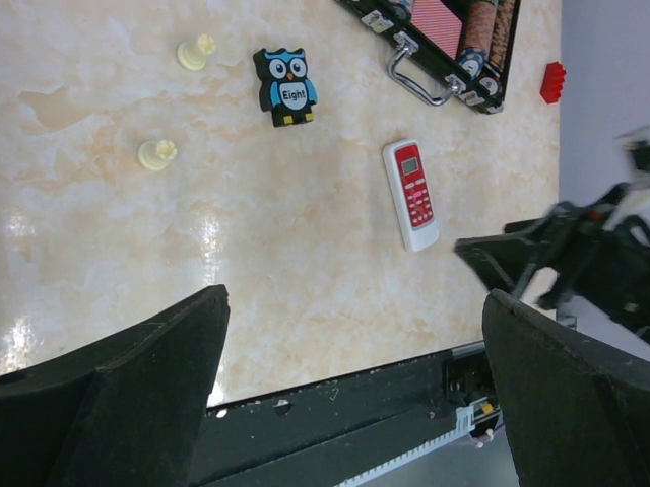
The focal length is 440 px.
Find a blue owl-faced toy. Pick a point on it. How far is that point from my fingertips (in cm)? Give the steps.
Where the fingertips would meet: pixel (351, 300), depth: about 14.9 cm
Blue owl-faced toy: pixel (288, 95), depth: about 41.3 cm
Ahead = object depth - fingertip depth = 41.3 - 14.9 = 26.4 cm
Right of the fingertips: about -5.9 cm
Down from the fingertips: about -15.9 cm
Distance = sqrt(ahead^2 + right^2 + down^2) = sqrt(26.4^2 + (-5.9)^2 + (-15.9)^2) = 31.4 cm
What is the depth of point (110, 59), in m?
0.331
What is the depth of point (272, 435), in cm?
42.7
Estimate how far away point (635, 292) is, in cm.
31.1
